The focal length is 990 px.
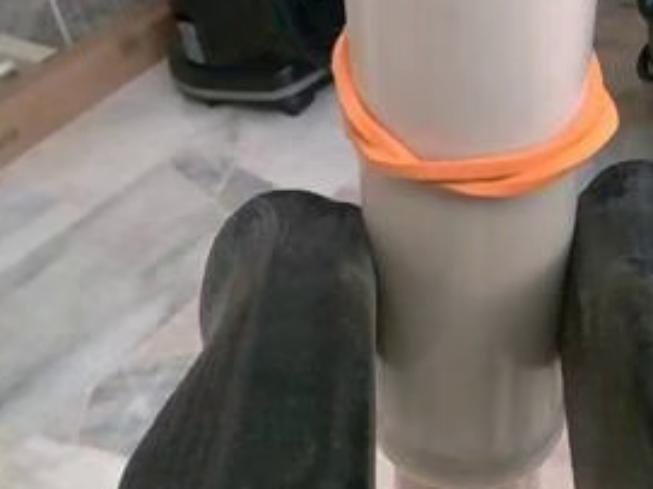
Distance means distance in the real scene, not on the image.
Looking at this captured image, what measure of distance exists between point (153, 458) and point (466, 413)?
3.4 cm

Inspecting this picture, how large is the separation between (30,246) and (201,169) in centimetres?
26.3

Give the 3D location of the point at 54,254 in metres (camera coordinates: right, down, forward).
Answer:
(-0.372, 0.010, 1.395)

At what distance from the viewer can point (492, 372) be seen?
0.09 meters

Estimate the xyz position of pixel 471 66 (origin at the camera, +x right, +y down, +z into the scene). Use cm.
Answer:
(1.1, -1.4, 7.5)

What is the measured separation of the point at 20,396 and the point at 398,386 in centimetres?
116.9

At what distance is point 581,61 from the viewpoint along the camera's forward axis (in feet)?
0.27

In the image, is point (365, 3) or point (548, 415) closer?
point (365, 3)

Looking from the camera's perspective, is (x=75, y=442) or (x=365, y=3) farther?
(x=75, y=442)

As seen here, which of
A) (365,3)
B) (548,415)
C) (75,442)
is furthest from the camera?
(75,442)

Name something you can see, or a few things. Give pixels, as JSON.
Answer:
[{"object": "orange rubber band", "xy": [471, 169]}]

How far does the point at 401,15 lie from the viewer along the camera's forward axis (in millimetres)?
73

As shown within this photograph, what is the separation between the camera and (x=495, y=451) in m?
0.10

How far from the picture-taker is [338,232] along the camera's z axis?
0.288 ft

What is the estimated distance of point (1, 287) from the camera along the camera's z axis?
1.36 meters

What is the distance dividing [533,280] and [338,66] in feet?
0.09

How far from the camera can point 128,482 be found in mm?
76

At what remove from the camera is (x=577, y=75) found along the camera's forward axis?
83 mm
